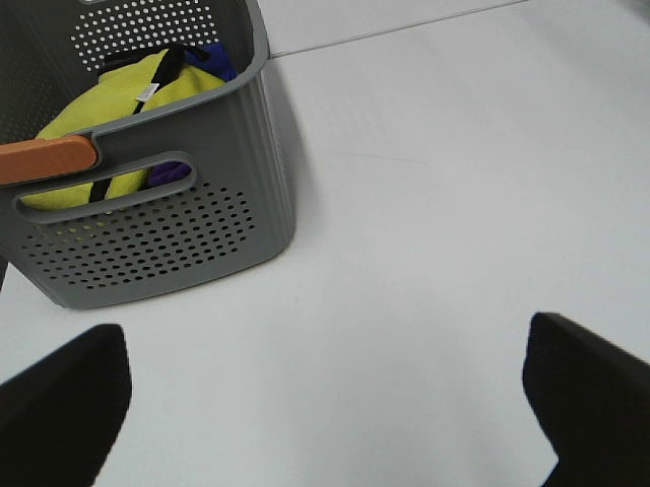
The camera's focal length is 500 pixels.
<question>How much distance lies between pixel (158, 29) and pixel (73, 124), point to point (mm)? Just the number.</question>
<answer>187</answer>
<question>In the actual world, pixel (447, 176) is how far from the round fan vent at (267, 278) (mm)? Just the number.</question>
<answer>Can't see any round fan vent.</answer>
